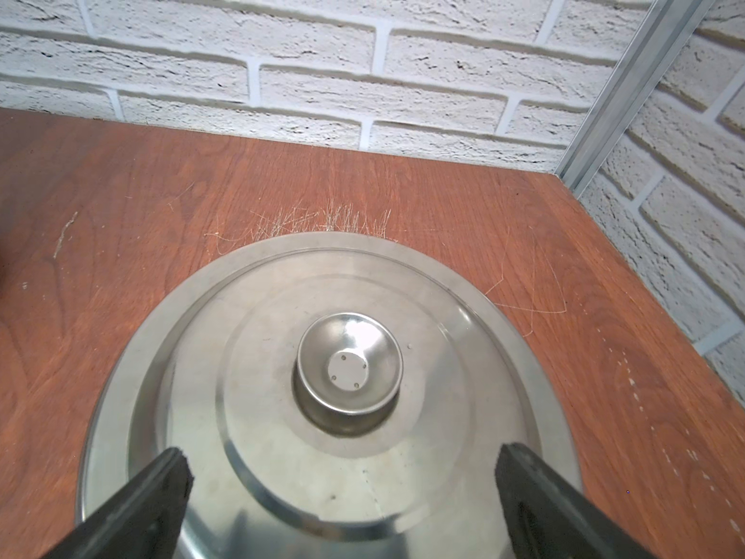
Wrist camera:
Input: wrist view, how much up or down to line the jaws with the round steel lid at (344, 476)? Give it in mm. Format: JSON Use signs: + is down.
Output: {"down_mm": 44}
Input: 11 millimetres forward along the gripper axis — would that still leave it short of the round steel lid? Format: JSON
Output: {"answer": true}
